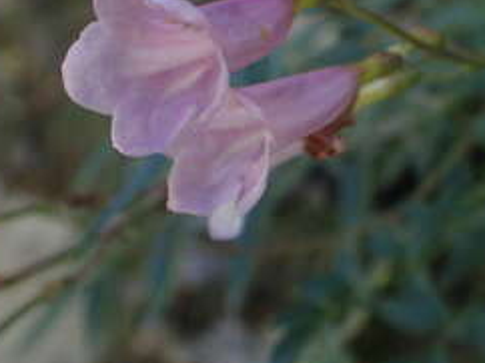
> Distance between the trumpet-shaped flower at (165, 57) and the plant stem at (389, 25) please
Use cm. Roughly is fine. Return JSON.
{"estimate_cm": 3}
